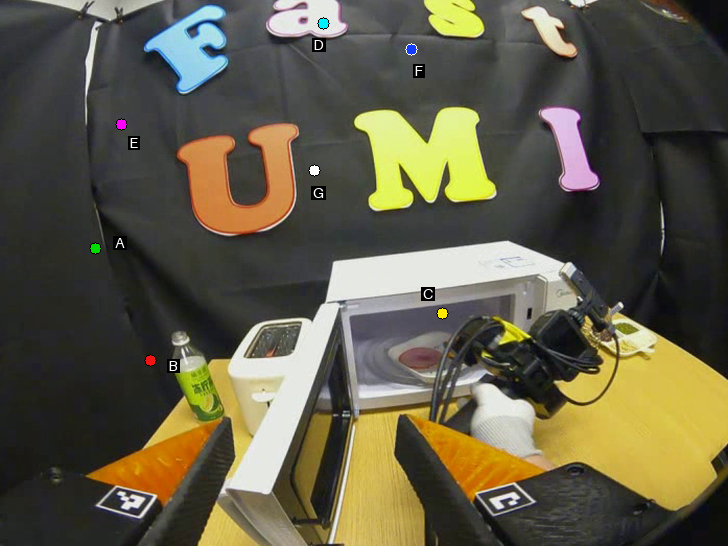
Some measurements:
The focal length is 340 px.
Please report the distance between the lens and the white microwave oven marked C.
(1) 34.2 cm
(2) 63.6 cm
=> 2
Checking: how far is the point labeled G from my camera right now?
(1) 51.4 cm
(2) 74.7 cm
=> 2
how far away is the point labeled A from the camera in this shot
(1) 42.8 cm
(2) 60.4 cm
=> 2
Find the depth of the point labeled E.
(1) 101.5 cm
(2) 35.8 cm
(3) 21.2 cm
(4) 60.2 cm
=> 4
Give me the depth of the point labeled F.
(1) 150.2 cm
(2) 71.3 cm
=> 2
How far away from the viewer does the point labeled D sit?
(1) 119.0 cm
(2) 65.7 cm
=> 2
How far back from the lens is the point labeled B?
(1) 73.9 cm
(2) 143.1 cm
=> 1
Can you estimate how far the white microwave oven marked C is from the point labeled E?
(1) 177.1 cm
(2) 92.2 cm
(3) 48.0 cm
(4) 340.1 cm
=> 2
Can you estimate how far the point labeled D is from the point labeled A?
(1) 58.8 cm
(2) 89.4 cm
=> 2
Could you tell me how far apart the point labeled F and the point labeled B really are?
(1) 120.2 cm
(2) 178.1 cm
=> 1
